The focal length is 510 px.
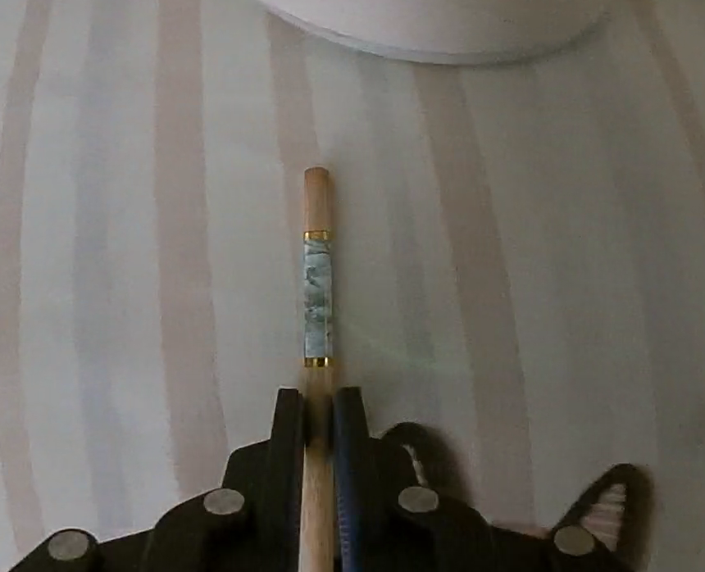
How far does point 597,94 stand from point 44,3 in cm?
21.0

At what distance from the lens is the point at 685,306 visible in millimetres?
129

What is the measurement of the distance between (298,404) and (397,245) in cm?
4.9

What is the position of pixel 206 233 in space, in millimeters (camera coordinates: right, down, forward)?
(-40, -15, 133)

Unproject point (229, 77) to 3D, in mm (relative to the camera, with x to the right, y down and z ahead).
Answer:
(-37, -65, 142)

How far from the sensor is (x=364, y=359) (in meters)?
0.127

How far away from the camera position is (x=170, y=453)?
0.123m

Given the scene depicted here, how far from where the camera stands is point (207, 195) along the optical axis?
0.135 meters

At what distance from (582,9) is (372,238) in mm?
102

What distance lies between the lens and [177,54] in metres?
0.143

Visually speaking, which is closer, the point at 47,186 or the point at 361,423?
the point at 361,423

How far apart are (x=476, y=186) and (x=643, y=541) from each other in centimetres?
11.8

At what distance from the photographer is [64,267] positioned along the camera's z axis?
0.433 feet

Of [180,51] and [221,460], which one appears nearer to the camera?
[221,460]

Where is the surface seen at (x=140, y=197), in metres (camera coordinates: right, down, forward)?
(-0.062, -0.026, 0.135)

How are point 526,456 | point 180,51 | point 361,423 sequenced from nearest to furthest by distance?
point 361,423 < point 526,456 < point 180,51

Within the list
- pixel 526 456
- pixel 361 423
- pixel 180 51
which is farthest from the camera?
pixel 180 51

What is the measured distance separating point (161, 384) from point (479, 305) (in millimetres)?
88

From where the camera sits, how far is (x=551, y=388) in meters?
0.125

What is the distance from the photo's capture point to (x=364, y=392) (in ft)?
0.414

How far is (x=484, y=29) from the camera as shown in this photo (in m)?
0.129

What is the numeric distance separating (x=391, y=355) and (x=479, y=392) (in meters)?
0.025
